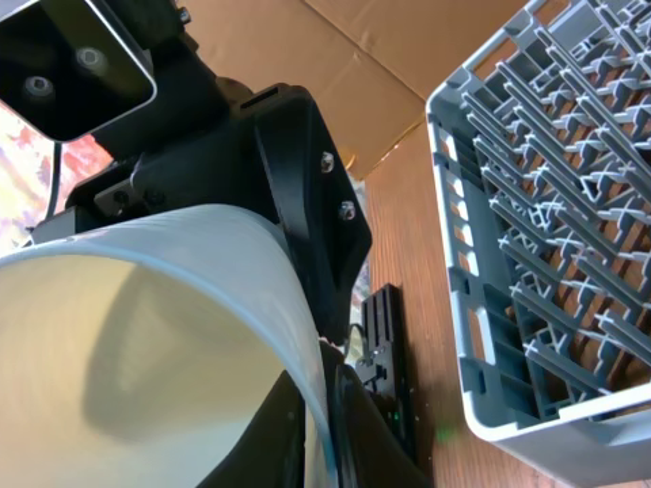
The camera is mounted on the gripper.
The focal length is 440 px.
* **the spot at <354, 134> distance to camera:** 85.2 centimetres
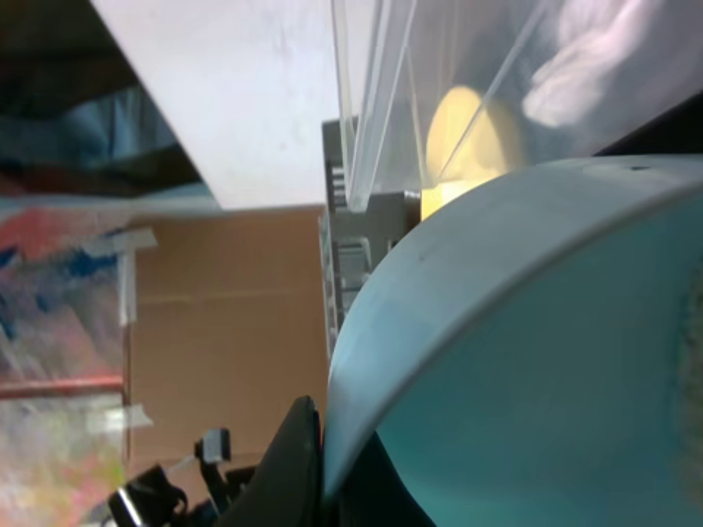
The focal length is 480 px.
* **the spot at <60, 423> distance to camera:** 110.5 centimetres
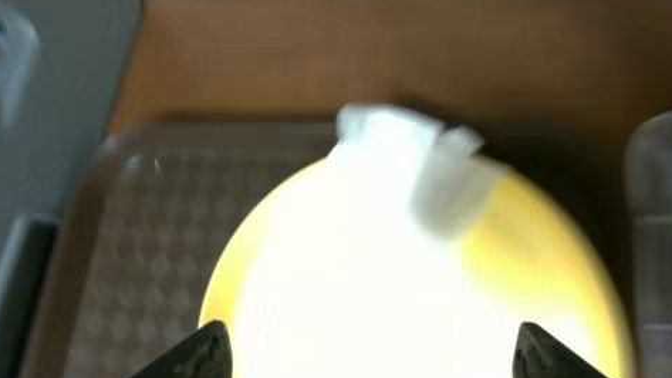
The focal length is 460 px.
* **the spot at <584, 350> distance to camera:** 18.2 centimetres
